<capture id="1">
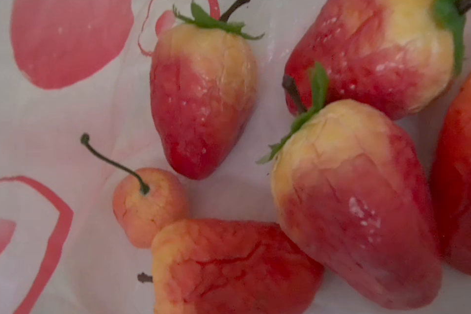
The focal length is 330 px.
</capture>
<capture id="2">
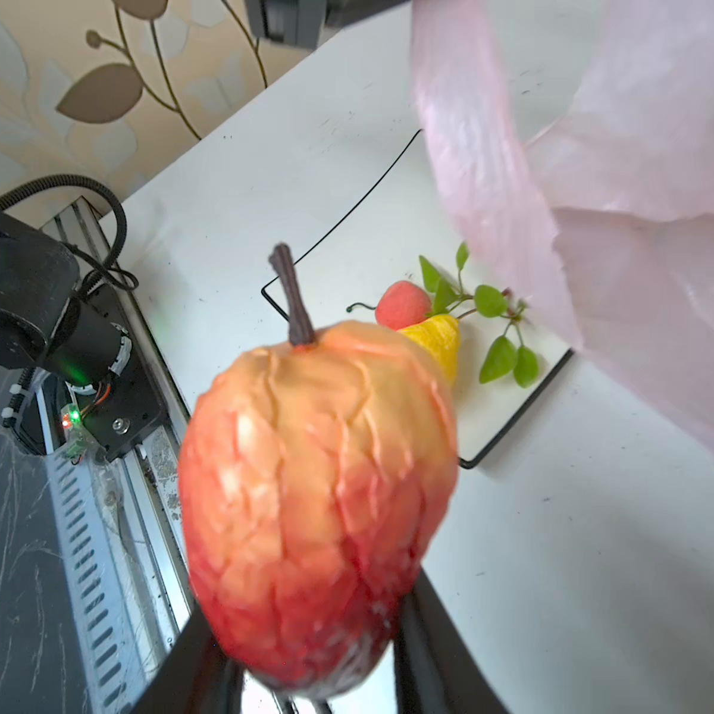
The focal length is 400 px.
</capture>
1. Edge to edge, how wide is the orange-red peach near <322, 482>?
4.8 cm
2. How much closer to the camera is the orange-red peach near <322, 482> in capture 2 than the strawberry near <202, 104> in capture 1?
9.2 cm
